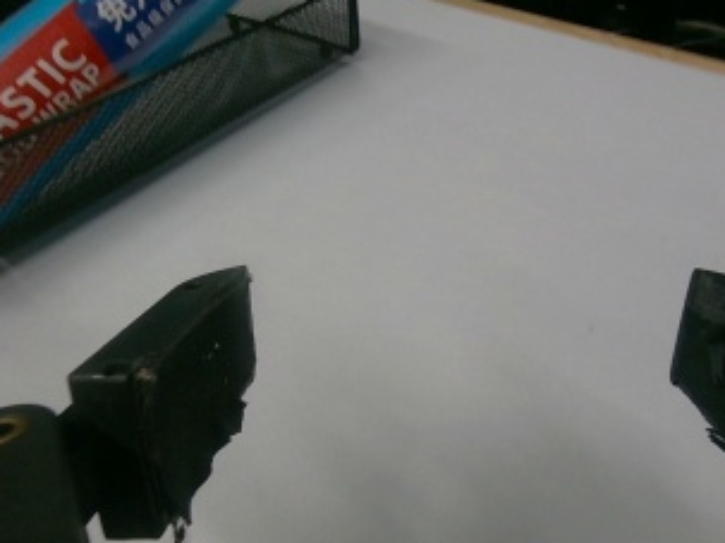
> Which is at less depth: pixel x=209, y=106 or pixel x=319, y=264?
Pixel x=319, y=264.
> Compute the depth of the roll at x=34, y=75 in camera coordinates. Round it. Answer 'N/A' if you can't see it.
~25cm.
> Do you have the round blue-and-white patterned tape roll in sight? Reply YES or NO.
NO.
